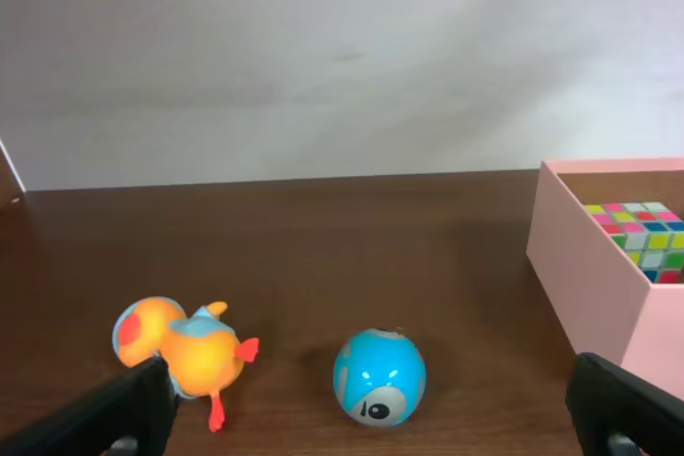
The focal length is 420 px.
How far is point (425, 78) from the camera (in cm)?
55.2
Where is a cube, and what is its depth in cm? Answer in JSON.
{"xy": [642, 225], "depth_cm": 35.5}
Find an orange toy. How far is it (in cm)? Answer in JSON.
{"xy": [197, 344], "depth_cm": 27.3}
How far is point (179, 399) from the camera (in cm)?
29.2
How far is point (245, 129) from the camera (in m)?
0.587
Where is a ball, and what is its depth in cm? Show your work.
Location: (378, 364)
Edges: (379, 330), (379, 425)
Size in the image = 425 - 330 = 95 px
True size: about 5.6 cm
Distance from the camera = focal length * true size / size in the image = 420 * 5.6 / 95 = 24.8 cm
